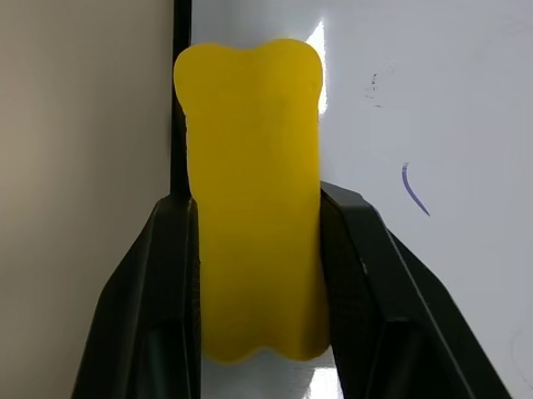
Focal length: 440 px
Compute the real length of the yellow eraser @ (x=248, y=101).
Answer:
6.0 cm.
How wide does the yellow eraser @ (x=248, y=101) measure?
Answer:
2.4 cm.
